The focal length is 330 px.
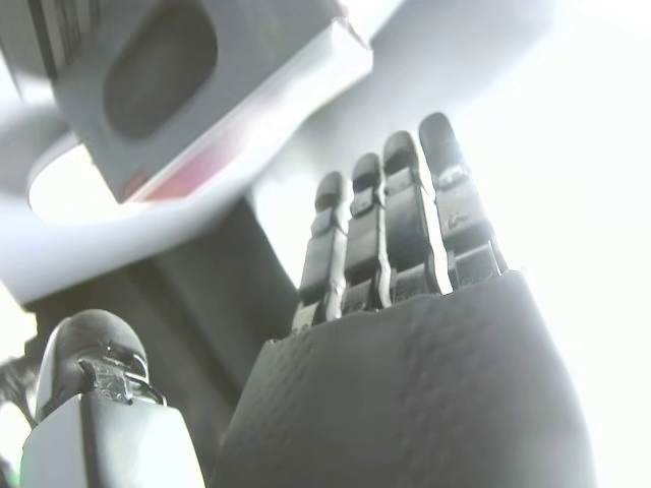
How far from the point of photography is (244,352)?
91.8 cm

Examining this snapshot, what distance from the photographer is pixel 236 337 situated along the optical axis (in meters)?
0.919
